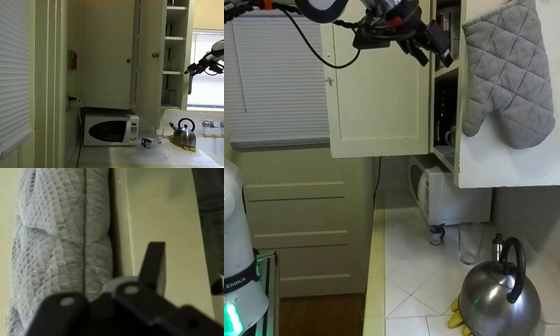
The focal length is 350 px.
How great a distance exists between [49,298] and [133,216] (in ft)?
0.315

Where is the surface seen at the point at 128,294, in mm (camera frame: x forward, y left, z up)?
(116, -6, -13)

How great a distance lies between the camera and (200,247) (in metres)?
0.206

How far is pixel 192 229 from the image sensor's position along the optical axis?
20.8 cm

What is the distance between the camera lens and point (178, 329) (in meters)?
0.090

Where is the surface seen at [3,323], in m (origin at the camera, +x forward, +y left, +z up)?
(0.476, 0.125, -0.084)

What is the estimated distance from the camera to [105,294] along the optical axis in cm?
12.5

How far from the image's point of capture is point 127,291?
11.7 centimetres

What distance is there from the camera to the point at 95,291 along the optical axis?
0.666 ft

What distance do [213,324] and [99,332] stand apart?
0.042 m

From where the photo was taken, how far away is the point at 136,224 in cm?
20.1

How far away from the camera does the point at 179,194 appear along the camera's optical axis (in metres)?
0.212

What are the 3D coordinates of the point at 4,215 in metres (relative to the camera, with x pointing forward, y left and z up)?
(0.511, 0.139, 0.050)

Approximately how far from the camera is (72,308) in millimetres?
111
